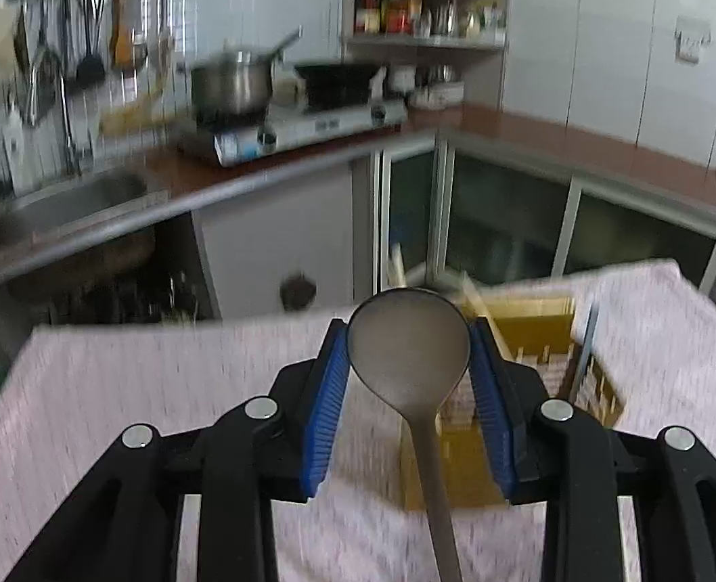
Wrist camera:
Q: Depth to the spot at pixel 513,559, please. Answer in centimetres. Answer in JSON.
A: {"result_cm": 27.6}
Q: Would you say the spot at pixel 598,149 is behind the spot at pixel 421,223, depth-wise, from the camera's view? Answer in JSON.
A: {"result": false}
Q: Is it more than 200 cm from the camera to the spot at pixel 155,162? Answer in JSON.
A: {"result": false}
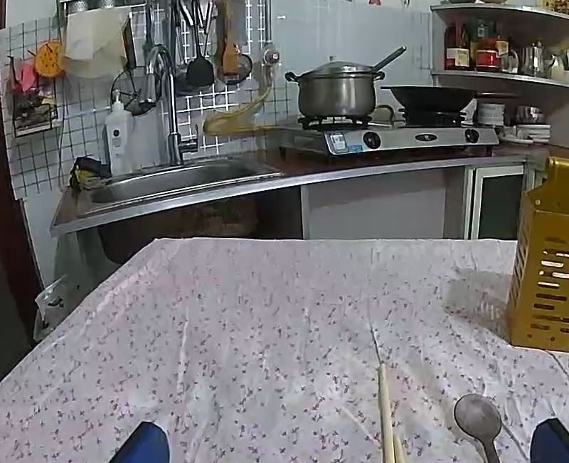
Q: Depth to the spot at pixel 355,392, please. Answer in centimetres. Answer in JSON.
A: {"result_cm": 31.8}
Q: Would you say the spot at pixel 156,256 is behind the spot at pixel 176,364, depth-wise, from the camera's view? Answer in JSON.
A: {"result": true}
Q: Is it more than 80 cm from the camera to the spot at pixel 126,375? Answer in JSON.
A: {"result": false}
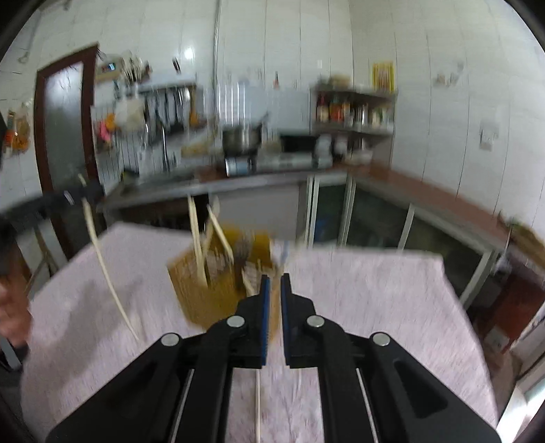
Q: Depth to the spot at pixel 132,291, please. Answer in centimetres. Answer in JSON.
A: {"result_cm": 38.3}
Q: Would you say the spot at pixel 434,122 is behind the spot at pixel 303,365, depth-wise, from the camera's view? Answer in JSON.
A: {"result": true}
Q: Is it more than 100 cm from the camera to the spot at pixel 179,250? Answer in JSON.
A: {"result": false}
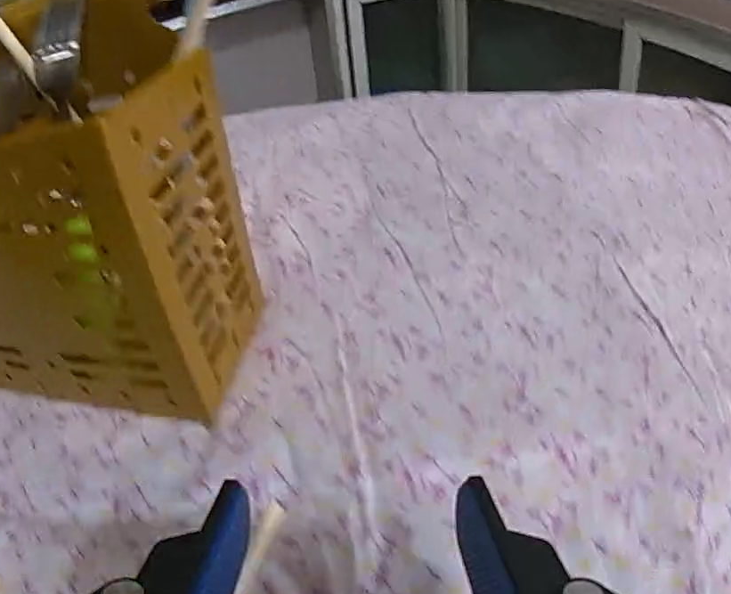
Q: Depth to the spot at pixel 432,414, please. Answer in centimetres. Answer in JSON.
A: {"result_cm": 20.8}
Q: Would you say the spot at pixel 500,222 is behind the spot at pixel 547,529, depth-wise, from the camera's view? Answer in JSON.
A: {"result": true}
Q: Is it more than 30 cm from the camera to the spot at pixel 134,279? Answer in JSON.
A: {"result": false}
